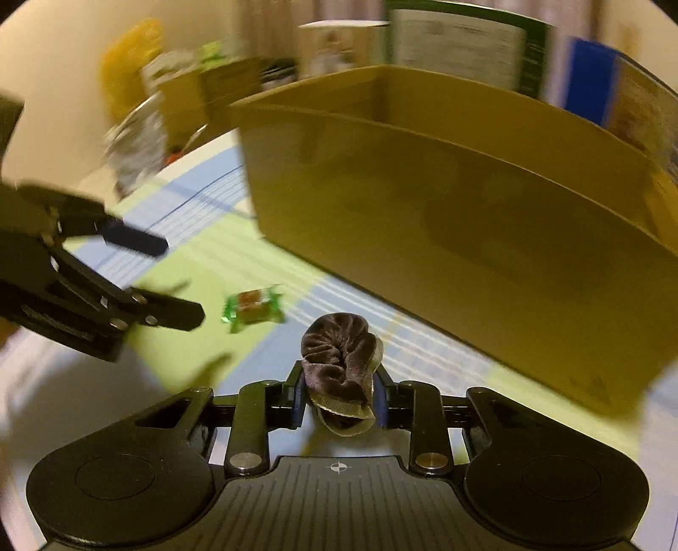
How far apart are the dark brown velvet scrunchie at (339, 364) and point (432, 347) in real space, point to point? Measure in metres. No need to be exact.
Straight line: 0.10 metres.
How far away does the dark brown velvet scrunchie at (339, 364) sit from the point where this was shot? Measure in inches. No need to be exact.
Looks like 5 inches.
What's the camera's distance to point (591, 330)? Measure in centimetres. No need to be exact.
I'd estimate 12 centimetres.
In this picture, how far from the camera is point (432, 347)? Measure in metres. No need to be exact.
Looks like 0.20 metres.
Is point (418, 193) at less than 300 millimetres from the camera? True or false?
True
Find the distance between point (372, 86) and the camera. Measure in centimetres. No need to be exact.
The depth is 30 centimetres.
